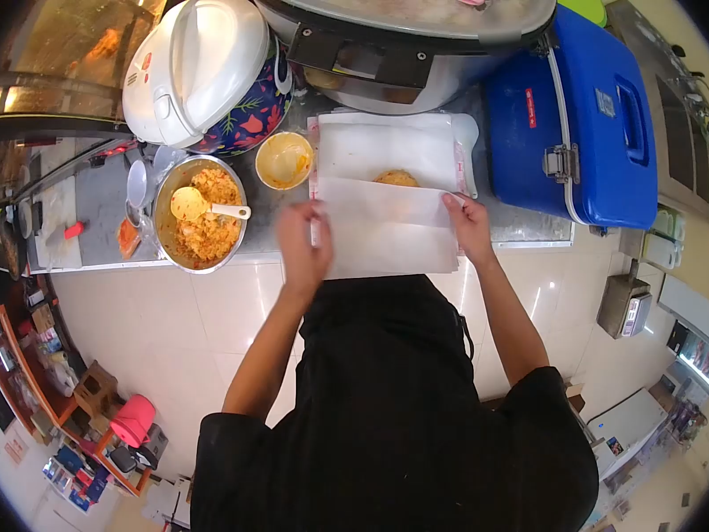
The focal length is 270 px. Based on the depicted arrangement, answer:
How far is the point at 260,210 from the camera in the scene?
0.507 meters

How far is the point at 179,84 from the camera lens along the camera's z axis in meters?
0.234

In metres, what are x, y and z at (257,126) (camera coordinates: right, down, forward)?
(-0.156, -0.222, 0.376)

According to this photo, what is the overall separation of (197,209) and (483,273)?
1.766ft

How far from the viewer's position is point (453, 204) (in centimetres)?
42.8

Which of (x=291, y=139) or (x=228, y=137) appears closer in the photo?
(x=228, y=137)

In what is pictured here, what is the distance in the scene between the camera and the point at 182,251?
46.1cm

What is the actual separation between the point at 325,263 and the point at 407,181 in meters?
0.198

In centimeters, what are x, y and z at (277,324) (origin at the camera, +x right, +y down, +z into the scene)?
(-11.2, 8.4, 37.8)

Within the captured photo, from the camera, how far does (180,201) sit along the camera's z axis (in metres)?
0.452

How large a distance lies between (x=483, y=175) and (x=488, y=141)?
0.073 metres

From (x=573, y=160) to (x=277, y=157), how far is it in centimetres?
45.8

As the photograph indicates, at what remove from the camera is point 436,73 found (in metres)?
0.327

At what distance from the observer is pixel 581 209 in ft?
0.775

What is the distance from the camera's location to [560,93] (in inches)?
8.29

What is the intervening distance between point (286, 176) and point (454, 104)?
35.8cm

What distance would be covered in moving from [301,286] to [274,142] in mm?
262

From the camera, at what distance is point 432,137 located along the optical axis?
1.507 ft

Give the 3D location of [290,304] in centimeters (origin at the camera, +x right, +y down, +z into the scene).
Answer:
(-9.4, 5.7, 39.5)
